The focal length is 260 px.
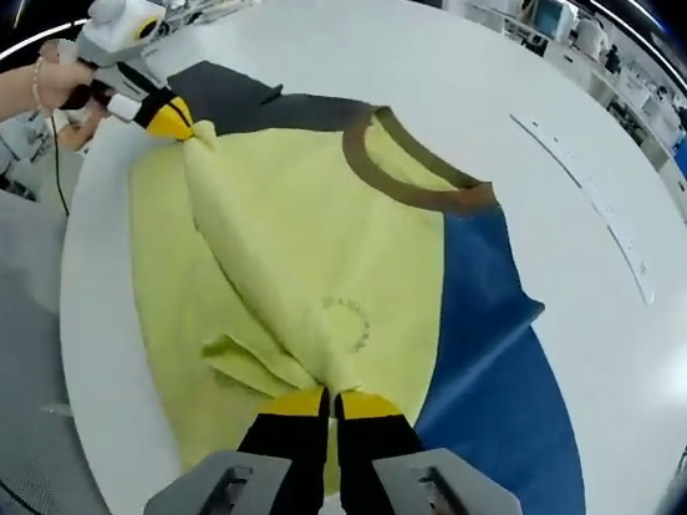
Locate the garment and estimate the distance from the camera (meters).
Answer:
(311,260), 0.160 meters

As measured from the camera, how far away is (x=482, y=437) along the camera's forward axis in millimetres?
110

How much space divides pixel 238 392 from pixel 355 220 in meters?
0.13

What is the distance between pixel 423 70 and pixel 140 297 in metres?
0.42

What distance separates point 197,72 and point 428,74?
0.39 m

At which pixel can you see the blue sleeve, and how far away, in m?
(498, 385), 0.123 m

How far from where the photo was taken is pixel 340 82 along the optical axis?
269 mm

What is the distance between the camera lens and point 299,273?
15.5cm

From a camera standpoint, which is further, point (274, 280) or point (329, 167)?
point (329, 167)

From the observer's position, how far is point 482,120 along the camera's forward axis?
23.7cm

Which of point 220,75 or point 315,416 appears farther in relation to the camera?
point 220,75

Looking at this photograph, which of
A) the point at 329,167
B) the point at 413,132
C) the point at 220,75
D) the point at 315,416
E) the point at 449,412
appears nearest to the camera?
the point at 315,416

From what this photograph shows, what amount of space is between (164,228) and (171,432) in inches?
6.01

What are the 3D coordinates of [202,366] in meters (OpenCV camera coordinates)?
(-0.083, 0.063, 0.129)

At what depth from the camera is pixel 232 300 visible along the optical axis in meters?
0.15

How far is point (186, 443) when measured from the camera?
0.11 meters

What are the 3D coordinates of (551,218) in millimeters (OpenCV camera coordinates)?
(185, -38, 178)

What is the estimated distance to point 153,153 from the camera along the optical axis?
225 millimetres

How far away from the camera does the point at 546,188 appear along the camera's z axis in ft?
0.64
